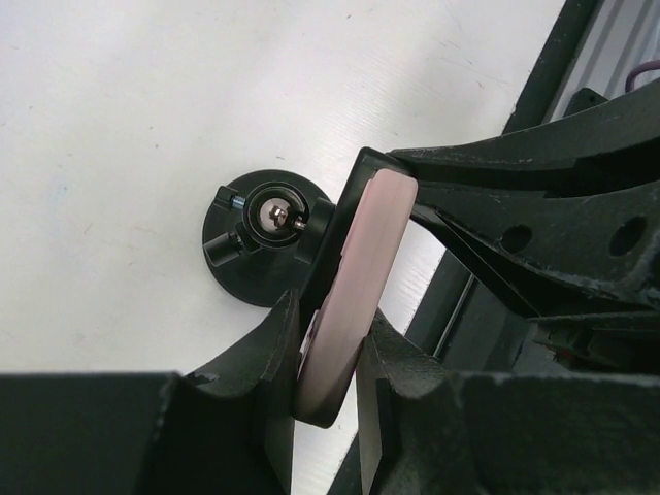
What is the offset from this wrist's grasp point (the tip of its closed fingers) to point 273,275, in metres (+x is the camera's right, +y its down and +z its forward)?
(-0.044, 0.000, 0.165)

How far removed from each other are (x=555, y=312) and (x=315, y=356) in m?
0.081

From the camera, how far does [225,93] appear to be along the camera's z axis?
0.334 m

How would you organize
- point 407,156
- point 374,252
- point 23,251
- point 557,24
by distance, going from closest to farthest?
point 374,252 < point 407,156 < point 23,251 < point 557,24

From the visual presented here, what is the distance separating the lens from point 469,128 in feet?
1.194

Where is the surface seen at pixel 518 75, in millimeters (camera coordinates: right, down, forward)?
(174, -167, 376)

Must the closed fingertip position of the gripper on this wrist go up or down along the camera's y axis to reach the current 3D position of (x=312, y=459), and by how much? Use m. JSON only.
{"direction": "down", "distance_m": 0.146}

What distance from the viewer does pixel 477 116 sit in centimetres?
36.6

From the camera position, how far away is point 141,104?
0.323 m

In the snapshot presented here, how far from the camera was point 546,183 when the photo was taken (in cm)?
11.6

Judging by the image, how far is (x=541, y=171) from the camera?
114 mm

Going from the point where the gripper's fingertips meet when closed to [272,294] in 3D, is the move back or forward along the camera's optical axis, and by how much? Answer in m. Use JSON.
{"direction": "forward", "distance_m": 0.164}

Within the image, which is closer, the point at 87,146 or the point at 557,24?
the point at 87,146

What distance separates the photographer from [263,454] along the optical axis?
0.067m

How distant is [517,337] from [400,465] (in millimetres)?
324

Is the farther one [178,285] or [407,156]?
[178,285]

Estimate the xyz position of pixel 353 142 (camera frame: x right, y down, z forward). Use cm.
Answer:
(1.8, -9.5, 34.6)

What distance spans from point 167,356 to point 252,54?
25.6cm

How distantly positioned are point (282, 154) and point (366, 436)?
0.276 meters

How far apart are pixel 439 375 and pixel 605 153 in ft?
0.237

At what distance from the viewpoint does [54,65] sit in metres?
0.315

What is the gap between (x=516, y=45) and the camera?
1.240 ft

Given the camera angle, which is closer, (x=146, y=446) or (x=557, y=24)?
(x=146, y=446)

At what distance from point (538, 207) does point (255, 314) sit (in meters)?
0.250

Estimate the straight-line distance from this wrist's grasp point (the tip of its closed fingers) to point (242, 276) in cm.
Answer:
17.4

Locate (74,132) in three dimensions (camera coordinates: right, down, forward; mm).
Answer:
(-201, -95, 313)

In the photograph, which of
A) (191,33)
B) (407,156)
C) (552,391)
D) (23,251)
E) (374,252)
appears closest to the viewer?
(552,391)
